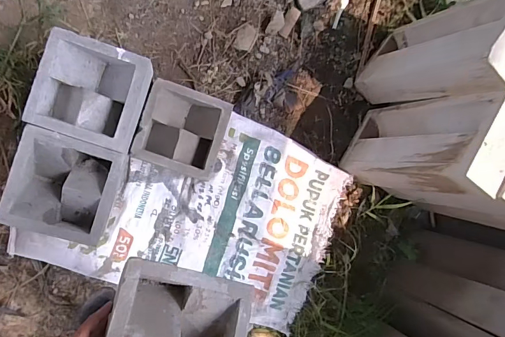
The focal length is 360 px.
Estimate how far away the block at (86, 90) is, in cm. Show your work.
Edges: (36, 72), (143, 108)
Physical size ~ 24.1 cm
Apparent size = sqrt((143 - 36)**2 + (108 - 72)**2) = 113 px
Distance = focal length * physical size / apparent size = 360 * 24.1 / 113 = 76.8 cm
